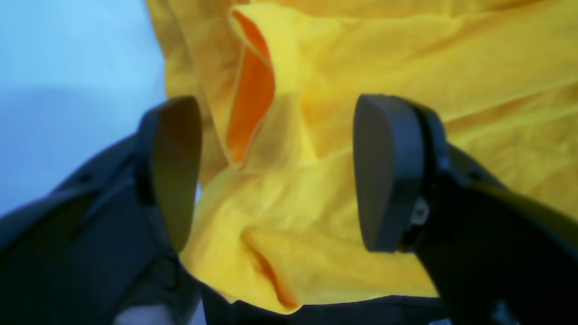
Give me the depth of point [387, 59]. Report lengths in meters. A rough figure will do. Leave out the unit.
0.16
What depth does the camera see point [86, 131] at? Report lengths in meters. A rough figure will do. Leave out the unit.
0.22
From the camera's point of view, how much farther is point [348, 221] than point [289, 16]? Report lengths in meters. A rough figure will do. Leave out the unit.
0.03
I'd like the distance from the camera to point [101, 62]. Report lengths in meters. A rough figure will do. Leave out the unit.
0.20
